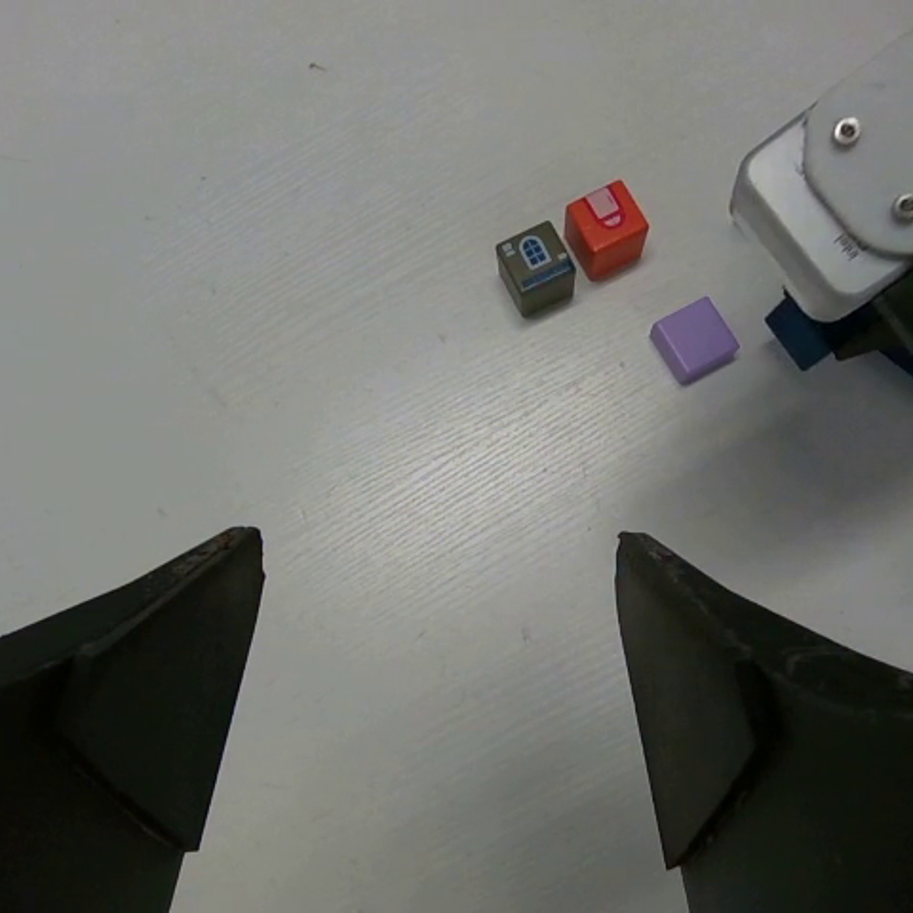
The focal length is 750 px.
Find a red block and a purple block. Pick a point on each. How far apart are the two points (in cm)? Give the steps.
Red block: pixel (603, 223), depth: about 35.0 cm
Purple block: pixel (693, 337), depth: about 35.1 cm
Offset in the image plane: about 6.8 cm
Depth offset = 35.1 - 35.0 = 0.1 cm
Total distance = sqrt(offset in the image plane^2 + depth offset^2) = sqrt(6.8^2 + 0.1^2) = 6.8 cm
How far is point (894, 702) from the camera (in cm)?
6.5
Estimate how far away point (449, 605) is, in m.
0.353
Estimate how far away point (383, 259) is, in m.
0.389
